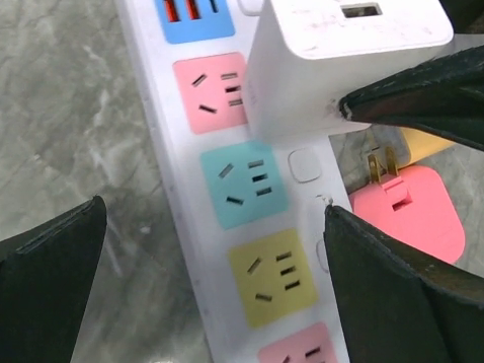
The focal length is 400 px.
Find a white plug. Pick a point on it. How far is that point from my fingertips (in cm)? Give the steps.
Where the fingertips would meet: pixel (213, 212), depth ≈ 14.9 cm
White plug: pixel (337, 30), depth ≈ 11.2 cm
Ahead = object depth − fingertip depth = 11.2 − 14.9 = -3.7 cm
Right of the fingertips ≈ 3.7 cm
Down from the fingertips ≈ -5.6 cm
Total distance = √(ahead² + right² + down²) = √((-3.7)² + 3.7² + (-5.6)²) = 7.7 cm
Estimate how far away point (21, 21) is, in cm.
18.7
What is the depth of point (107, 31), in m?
0.20
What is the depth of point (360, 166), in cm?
22.9
